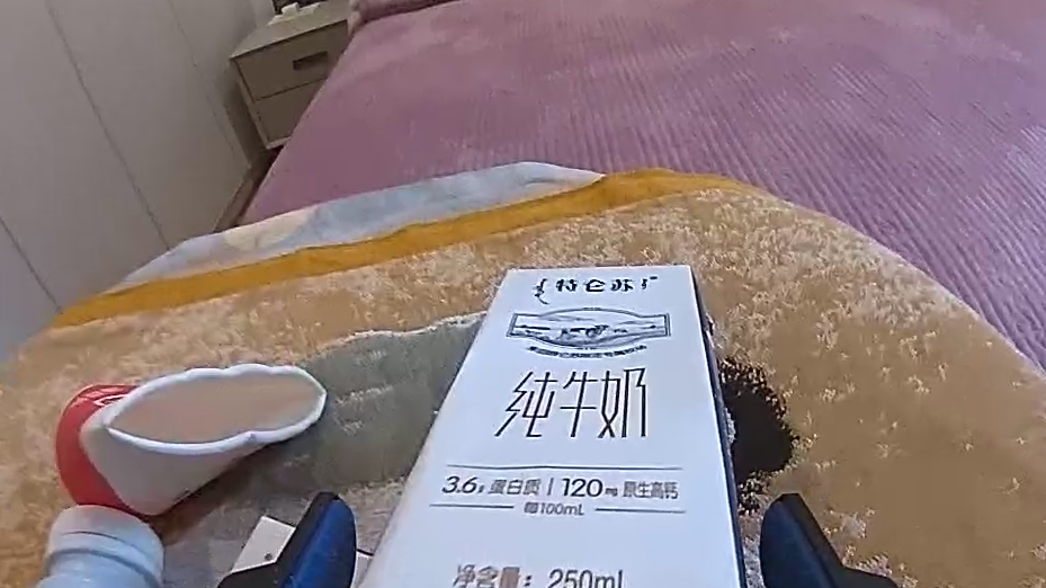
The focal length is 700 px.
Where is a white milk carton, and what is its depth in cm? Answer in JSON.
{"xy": [566, 484], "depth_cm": 10.6}
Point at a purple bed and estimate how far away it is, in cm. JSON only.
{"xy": [904, 113], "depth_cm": 67.8}
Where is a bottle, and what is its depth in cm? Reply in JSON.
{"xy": [99, 586], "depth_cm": 15.1}
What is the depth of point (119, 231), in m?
1.340
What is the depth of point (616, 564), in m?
0.090
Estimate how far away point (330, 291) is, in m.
0.276
